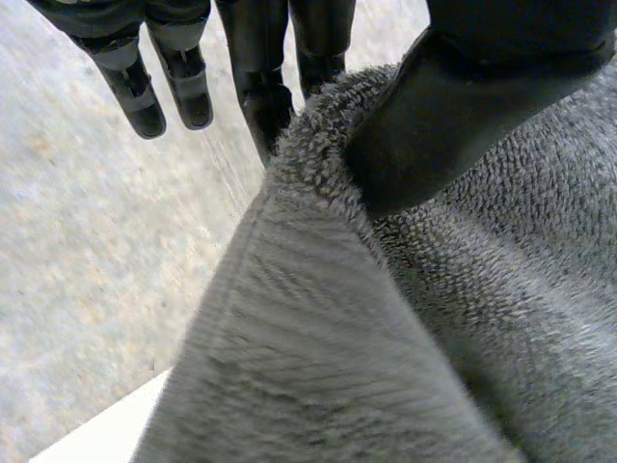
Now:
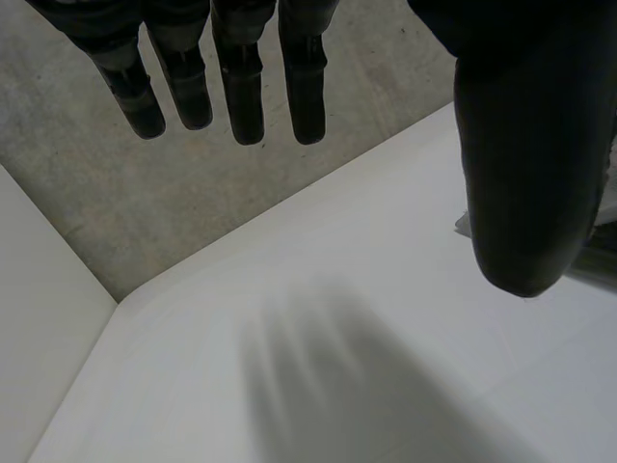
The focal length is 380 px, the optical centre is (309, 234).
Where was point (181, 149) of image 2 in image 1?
[71, 311]
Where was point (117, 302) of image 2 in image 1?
out of view
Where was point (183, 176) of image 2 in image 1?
[70, 340]
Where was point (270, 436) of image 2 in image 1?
out of view
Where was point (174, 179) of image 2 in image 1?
[57, 345]
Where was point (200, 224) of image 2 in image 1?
[84, 394]
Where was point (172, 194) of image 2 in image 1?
[53, 362]
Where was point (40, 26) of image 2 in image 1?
out of view
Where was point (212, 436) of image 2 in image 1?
out of view
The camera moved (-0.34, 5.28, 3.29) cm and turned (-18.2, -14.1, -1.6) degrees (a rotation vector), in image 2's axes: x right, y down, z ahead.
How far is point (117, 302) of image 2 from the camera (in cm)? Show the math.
Match in image 1: out of view, so can't triangulate
Depth by eye ≈ 66.2 cm
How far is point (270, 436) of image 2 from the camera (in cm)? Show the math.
Match in image 1: out of view, so can't triangulate
Depth by eye ≈ 20.5 cm
